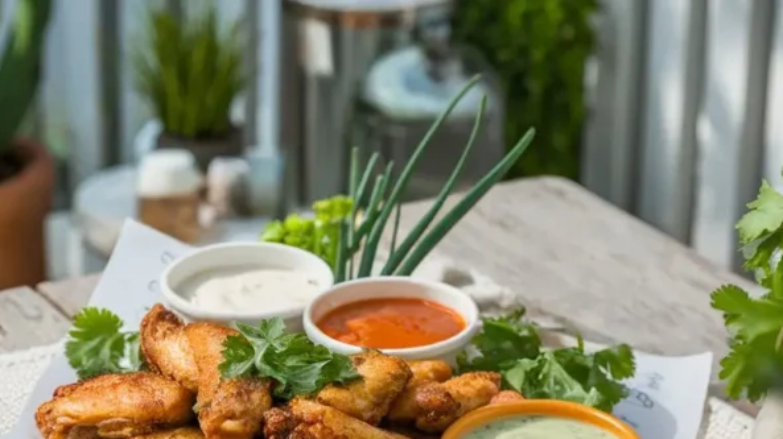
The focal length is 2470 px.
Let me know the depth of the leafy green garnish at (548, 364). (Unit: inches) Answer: around 52 inches
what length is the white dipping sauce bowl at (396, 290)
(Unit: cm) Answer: around 10 centimeters
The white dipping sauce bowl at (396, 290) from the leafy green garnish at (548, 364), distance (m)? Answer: around 0.10 meters
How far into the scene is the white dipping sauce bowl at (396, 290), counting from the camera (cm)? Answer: around 137 centimeters
